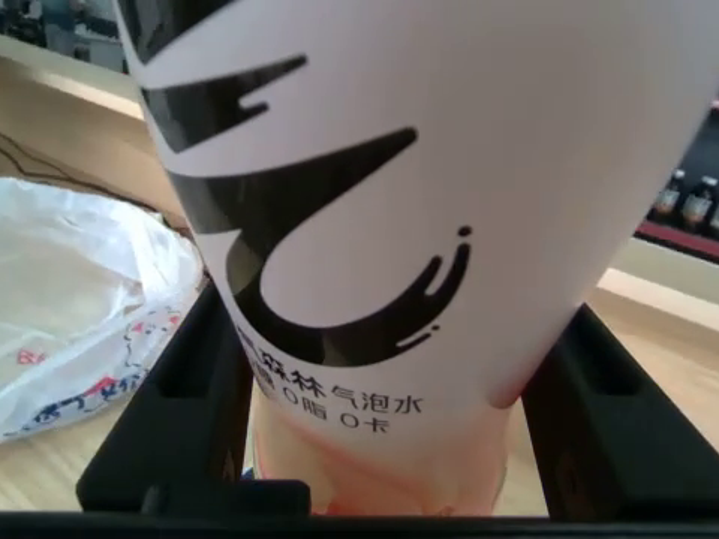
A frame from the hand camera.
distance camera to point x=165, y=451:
0.07 m
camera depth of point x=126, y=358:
0.35 m
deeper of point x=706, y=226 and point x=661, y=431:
Point x=706, y=226
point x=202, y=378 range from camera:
0.09 m
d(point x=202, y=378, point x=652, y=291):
0.44 m
